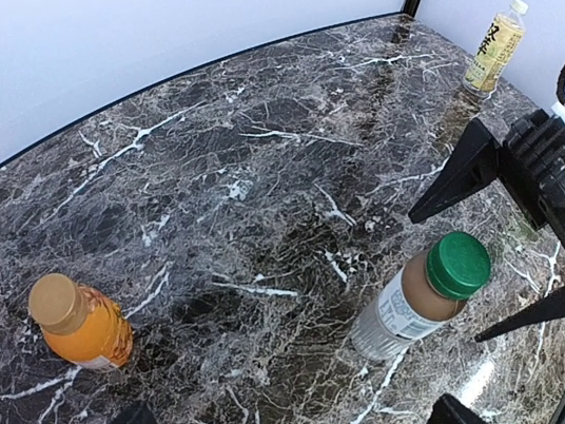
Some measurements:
The distance between the lens and the spot at pixel (382, 6) is 80 centimeters.
The depth of the spot at pixel (167, 397) is 28 centimeters.
Measured from the camera, the farther of the spot at pixel (249, 366) and the spot at pixel (410, 34) is the spot at pixel (410, 34).
The straight-line distance between the spot at pixel (167, 397) and the spot at pixel (123, 334) is 7 centimeters.
